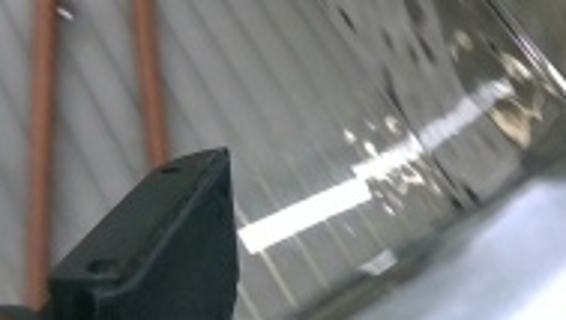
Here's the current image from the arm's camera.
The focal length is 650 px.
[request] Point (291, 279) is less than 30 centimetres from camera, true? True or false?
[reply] true
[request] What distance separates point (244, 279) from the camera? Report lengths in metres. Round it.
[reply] 0.19 metres
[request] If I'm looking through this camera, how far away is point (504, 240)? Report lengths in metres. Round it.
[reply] 0.19 metres
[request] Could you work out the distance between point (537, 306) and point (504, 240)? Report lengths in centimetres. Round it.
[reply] 2 centimetres
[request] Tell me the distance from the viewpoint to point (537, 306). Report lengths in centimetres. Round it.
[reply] 19 centimetres
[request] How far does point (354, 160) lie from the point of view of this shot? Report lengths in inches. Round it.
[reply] 8 inches
